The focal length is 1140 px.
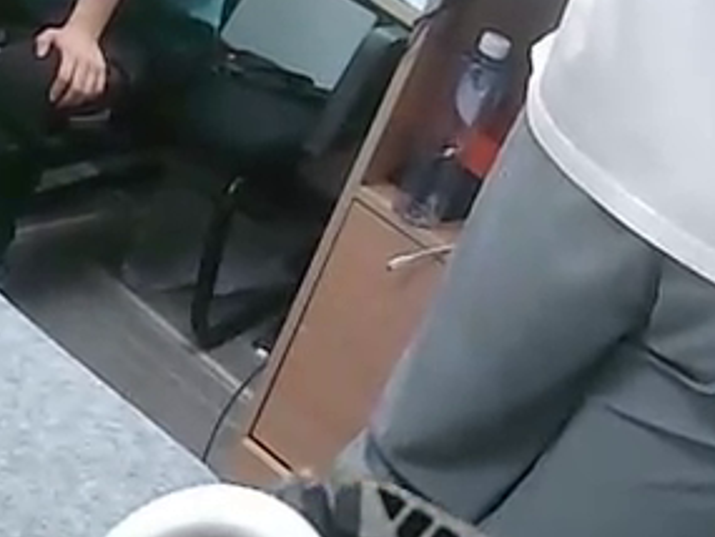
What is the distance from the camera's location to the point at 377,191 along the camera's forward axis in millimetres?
1278

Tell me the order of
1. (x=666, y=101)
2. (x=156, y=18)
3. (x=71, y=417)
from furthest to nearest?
(x=156, y=18)
(x=666, y=101)
(x=71, y=417)

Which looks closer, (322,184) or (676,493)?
(676,493)

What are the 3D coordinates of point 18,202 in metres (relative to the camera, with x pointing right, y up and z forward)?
(-0.466, 0.091, 1.607)

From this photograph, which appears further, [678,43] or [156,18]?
[156,18]

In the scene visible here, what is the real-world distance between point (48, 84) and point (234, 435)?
1.730 feet

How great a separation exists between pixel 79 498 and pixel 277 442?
0.86 metres

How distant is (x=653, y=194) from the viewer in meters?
0.76

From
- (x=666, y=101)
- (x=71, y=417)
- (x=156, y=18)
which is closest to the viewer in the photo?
(x=71, y=417)

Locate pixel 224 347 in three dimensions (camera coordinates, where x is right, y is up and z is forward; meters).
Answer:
(-0.205, -0.123, 1.771)

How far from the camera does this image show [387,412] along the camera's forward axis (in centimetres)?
98.2

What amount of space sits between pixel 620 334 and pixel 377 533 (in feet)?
2.38

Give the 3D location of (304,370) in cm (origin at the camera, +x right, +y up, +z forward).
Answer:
(-6.4, -12.3, 137.7)

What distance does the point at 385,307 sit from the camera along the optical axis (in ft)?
4.23

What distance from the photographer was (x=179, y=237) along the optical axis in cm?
197.0

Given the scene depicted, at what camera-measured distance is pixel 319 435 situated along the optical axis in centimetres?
139.2

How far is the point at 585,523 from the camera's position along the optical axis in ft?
2.82

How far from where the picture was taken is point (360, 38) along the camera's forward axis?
1700 millimetres

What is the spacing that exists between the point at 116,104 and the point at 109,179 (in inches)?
14.60

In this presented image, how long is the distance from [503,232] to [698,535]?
270 millimetres

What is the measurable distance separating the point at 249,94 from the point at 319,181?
16.2 centimetres

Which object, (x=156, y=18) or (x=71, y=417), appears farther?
(x=156, y=18)

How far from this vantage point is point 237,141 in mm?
1660
